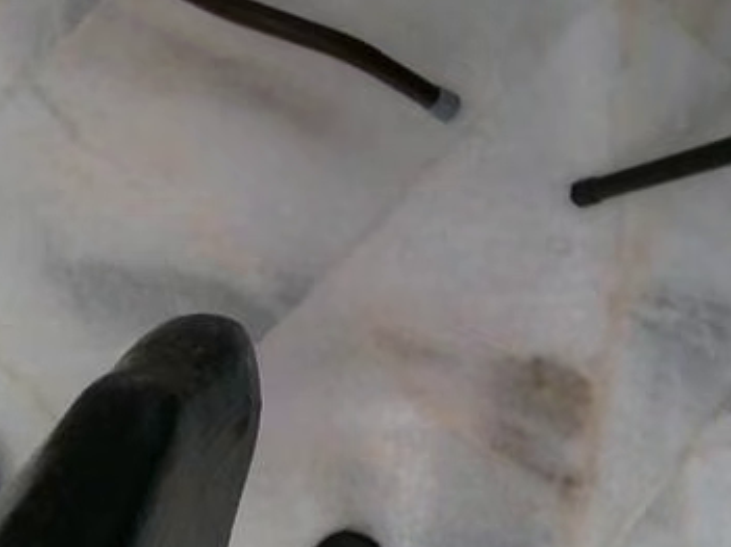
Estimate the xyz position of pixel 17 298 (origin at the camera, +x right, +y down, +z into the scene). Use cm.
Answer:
(-29.1, 2.1, 71.1)

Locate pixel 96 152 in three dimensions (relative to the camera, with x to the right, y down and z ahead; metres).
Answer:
(-0.234, -0.105, 0.741)

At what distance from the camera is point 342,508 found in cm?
67.4

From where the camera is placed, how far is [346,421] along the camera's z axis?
0.691 meters

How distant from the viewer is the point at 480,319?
71.1 cm

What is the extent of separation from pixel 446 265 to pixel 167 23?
33.5cm

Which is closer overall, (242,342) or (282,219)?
(242,342)

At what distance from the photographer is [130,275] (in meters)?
0.716

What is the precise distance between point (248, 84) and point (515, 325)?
0.317 m

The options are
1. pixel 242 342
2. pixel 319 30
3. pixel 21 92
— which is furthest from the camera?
pixel 21 92

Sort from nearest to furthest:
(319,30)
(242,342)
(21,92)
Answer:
(242,342) < (319,30) < (21,92)

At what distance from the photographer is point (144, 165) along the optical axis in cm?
73.9

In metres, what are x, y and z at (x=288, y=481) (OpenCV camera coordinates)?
(-0.062, 0.168, 0.679)

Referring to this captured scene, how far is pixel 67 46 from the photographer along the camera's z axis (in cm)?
76.4

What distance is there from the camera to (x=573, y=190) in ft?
2.407

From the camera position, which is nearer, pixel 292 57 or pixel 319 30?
pixel 319 30

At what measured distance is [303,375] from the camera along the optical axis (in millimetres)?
699

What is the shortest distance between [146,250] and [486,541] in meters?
0.371

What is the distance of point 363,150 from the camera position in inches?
29.30

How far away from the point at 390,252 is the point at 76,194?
0.276 m

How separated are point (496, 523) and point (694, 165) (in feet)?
1.051

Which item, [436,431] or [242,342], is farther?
[436,431]

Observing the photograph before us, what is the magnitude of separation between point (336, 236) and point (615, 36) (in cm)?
32.1
